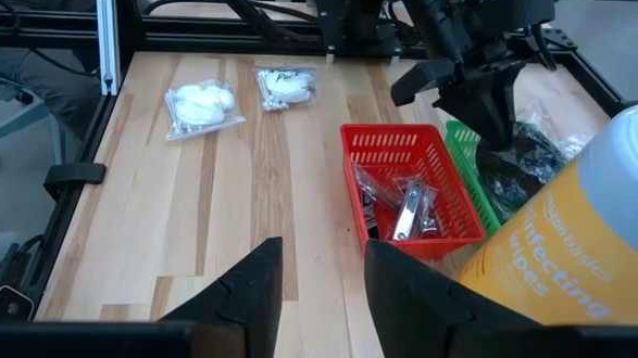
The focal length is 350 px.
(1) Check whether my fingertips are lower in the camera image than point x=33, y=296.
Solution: no
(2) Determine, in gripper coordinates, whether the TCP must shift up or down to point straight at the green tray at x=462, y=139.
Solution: down
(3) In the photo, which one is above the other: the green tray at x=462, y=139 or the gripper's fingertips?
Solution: the green tray at x=462, y=139
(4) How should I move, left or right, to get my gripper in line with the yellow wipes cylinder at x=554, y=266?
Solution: right
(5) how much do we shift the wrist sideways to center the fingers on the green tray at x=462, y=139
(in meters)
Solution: right: 0.194 m
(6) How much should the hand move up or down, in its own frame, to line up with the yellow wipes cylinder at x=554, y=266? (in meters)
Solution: down: 0.058 m
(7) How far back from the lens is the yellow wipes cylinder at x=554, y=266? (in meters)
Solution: about 0.205 m
